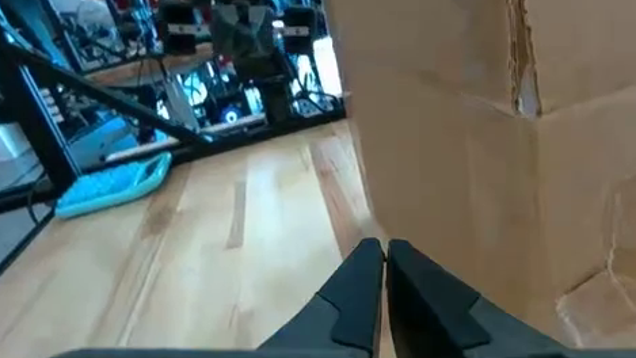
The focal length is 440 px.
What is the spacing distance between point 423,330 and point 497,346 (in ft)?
0.050

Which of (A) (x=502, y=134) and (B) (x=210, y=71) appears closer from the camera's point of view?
(A) (x=502, y=134)

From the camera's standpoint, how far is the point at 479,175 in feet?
0.604

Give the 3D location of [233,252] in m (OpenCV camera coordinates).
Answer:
(-0.082, 0.073, 0.441)

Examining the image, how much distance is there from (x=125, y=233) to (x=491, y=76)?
516mm

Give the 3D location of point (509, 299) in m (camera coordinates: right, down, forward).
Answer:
(0.089, 0.056, 0.196)

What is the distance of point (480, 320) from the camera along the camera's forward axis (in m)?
0.064

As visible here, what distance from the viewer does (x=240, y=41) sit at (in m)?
0.555

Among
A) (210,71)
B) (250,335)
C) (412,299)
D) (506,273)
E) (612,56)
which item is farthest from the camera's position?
(210,71)

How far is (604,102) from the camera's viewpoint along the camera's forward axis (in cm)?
14.3

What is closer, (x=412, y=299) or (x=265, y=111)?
(x=412, y=299)

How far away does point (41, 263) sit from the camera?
0.536 metres

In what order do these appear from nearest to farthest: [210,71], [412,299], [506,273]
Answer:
[412,299] < [506,273] < [210,71]

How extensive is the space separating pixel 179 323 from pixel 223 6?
15.24 inches

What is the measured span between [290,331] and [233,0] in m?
0.567

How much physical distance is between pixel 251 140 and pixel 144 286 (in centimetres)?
38.1

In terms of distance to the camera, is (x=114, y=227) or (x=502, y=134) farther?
(x=114, y=227)

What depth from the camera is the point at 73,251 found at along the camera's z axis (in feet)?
1.793

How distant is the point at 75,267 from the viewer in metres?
0.507

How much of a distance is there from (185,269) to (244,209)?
0.375 feet

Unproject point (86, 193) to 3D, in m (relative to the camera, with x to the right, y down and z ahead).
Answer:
(-0.327, 0.021, 0.648)

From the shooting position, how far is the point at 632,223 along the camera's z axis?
16.7 cm

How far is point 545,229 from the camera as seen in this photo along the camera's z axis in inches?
6.28
